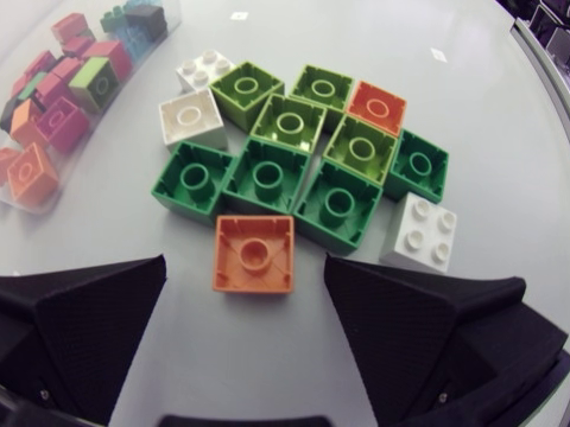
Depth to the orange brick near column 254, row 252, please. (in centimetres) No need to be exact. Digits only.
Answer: 11
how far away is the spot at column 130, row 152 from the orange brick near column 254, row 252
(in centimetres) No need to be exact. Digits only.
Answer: 11
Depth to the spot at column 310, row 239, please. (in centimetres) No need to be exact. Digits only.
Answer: 13
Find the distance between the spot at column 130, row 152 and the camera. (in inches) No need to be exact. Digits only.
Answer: 6
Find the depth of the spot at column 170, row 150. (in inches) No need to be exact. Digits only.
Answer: 5
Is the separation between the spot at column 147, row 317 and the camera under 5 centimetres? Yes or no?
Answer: No
